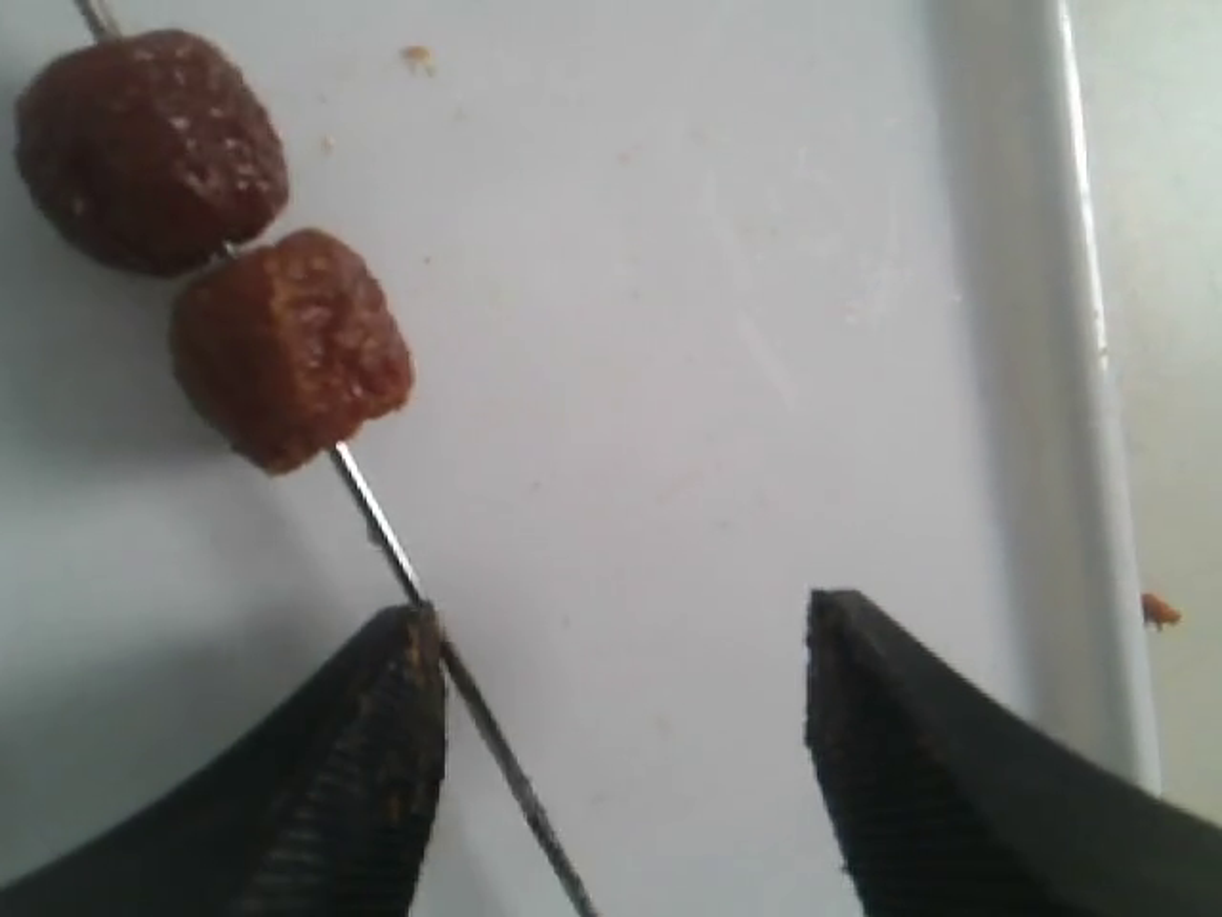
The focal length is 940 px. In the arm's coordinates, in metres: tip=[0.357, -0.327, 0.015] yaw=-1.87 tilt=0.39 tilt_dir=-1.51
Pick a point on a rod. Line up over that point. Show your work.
Rod: pixel (384, 541)
Spot straight below the gripper: (558, 591)
Error right in the picture ≈ -0.025 m
Error up in the picture ≈ 0.011 m
Picture right, in the arm's axes = (cos(yaw), sin(yaw)) = (cos(-1.87), sin(-1.87)) = (-0.295, -0.956)
Picture up, in the arm's axes = (-sin(yaw), cos(yaw)) = (0.956, -0.295)
Move = error right × picture right + error up × picture up = -0.025 × (-0.295, -0.956) + 0.011 × (0.956, -0.295) = (0.018, 0.021) m
New position = tip + move = (0.357, -0.327) + (0.018, 0.021) = (0.375, -0.306) m
Distance to move = √(0.018² + 0.021²) = 0.028 m
Lined up already (within 0.02 m)? 0.028 ≥ 0.02, so no
